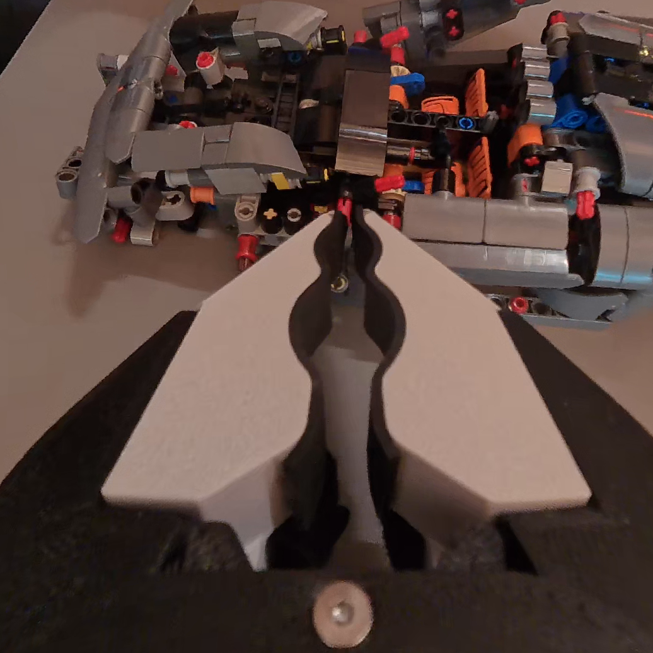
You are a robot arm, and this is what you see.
Which of the two, point [161, 33] or point [222, 436], is further from the camera? point [161, 33]
Of the two, point [536, 121] and point [345, 432], which one is farther back? point [345, 432]
Order point [514, 270] and point [178, 109] by distance to the camera: which is closest? point [514, 270]
is point [486, 121] further away than 70 mm from cam
True or false? true
From point [178, 109], how far is point [161, 33]? 28 mm
